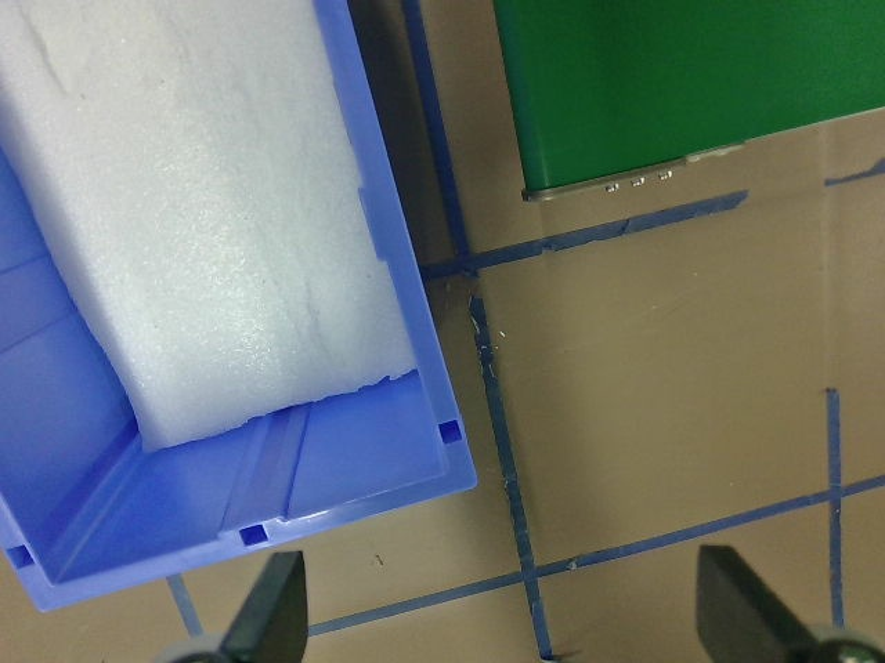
Estimate depth: the blue bin located at [103, 517]. (in inches) Roughly is fine. Spell it out. Twelve inches.
Side of the blue bin located at [103, 517] with respect to the end effector: left or right? Left.
